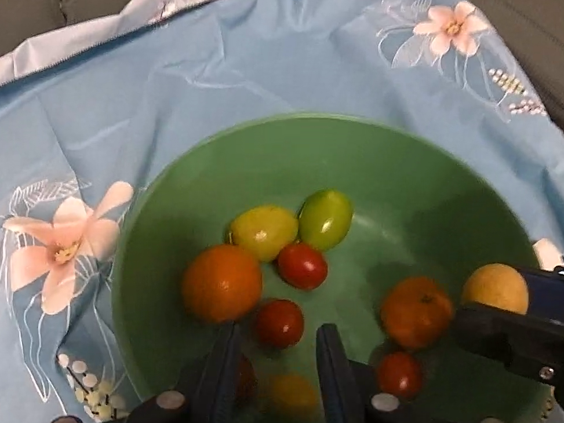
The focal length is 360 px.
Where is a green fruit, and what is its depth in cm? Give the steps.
Pixel: (325, 218)
Edge pixels: (300, 207), (348, 231)
Span in pixels = √((348 − 300)² + (231 − 207)²) = 54 px
Physical span ≈ 3.5 cm
Distance from the camera = focal length × physical span ÷ span in pixels = 360 × 3.5 ÷ 54 = 23.3 cm
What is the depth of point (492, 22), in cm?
41.6
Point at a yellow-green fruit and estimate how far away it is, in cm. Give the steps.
Pixel: (264, 232)
Edge pixels: (245, 211), (282, 248)
Span in pixels = √((282 − 245)² + (248 − 211)²) = 52 px
Physical span ≈ 3.2 cm
Distance from the camera = focal length × physical span ÷ span in pixels = 360 × 3.2 ÷ 52 = 22.2 cm
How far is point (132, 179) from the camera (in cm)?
23.0
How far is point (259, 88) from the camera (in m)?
0.35
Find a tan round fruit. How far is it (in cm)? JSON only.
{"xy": [495, 287], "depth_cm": 12.2}
